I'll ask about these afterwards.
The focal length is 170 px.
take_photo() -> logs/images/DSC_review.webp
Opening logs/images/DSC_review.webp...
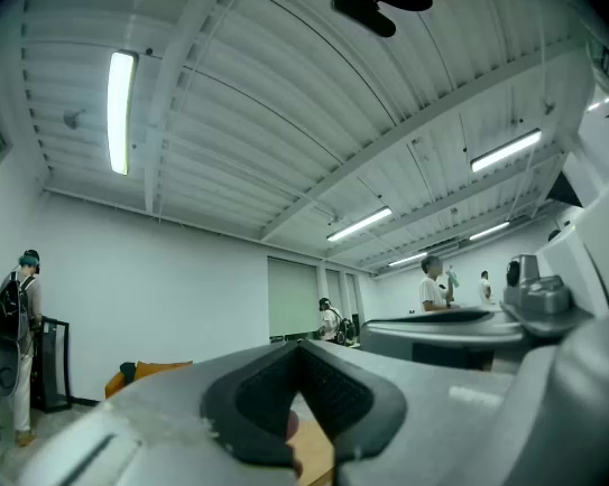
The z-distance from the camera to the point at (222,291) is 2.16 m.
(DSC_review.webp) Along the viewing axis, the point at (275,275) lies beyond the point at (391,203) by 0.56 m.
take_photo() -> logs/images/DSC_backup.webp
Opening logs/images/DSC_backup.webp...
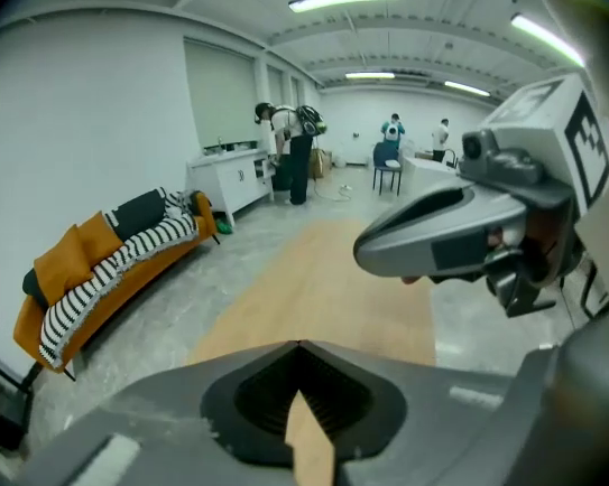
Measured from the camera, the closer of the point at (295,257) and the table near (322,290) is the table near (322,290).
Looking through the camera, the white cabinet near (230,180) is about 1.51 m away.
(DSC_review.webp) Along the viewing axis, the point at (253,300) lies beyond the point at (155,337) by 1.06 m.
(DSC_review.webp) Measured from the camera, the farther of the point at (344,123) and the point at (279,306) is the point at (279,306).
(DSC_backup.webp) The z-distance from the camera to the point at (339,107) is 3.69 m.
